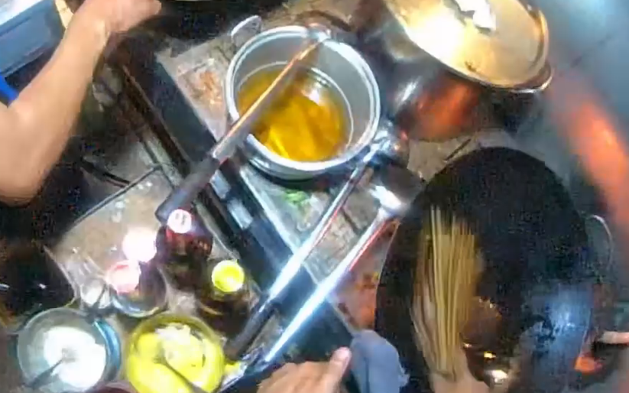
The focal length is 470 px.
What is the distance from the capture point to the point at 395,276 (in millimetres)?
732

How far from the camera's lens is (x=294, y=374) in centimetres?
49.7

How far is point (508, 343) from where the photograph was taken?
75.6 centimetres

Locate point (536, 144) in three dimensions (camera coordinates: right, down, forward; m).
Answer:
(0.440, -0.089, 0.846)

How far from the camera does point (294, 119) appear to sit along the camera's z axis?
77.3 centimetres

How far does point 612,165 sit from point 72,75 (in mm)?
943

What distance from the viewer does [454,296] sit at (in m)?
0.722

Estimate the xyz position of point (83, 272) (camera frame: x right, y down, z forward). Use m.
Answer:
(-0.345, 0.123, 0.646)

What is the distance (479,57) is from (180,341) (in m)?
0.618

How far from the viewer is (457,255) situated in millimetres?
741

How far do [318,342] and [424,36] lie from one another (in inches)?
18.54

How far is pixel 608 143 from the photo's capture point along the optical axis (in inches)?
32.10

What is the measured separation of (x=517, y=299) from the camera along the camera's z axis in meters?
0.779

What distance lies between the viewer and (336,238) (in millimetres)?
723

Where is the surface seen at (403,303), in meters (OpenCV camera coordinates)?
(0.143, 0.168, 0.724)
